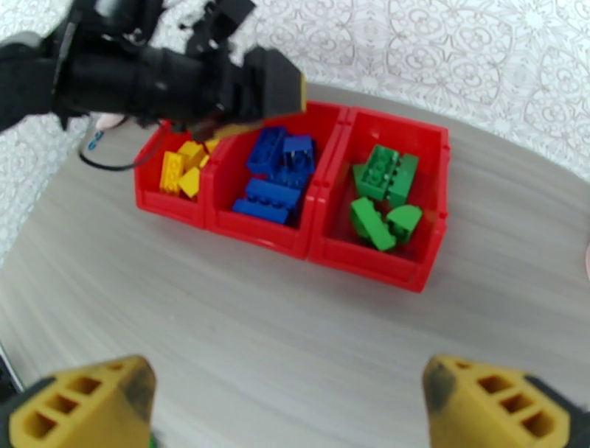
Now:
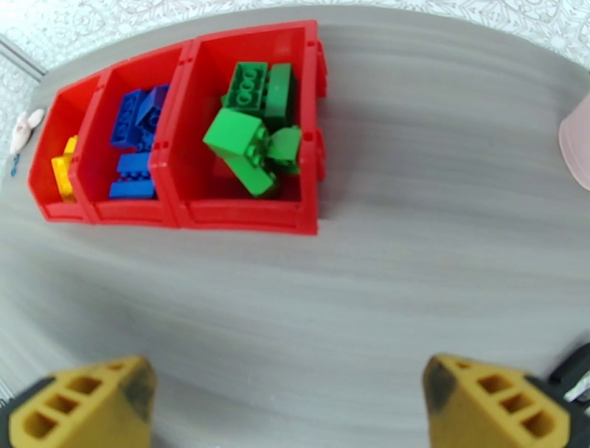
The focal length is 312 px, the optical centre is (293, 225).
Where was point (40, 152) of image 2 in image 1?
[155, 139]
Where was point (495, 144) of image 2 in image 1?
[542, 254]
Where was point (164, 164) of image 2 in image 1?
[323, 200]
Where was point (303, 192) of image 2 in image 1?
[427, 256]
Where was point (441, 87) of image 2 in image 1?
[512, 204]
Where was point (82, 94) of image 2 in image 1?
hidden
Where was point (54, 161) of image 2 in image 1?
[167, 154]
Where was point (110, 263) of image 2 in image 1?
[203, 270]
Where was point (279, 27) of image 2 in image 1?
[422, 125]
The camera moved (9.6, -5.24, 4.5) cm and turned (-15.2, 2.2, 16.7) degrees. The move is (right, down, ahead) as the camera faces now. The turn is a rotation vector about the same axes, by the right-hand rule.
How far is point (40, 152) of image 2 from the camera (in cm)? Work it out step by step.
Match in image 1: (155, 139)
Lens distortion: too large to triangulate
Estimated depth ≈ 28.1 cm
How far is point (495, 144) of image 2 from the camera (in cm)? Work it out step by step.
Match in image 1: (542, 254)
Lens distortion: too large to triangulate
Estimated depth ≈ 24.3 cm
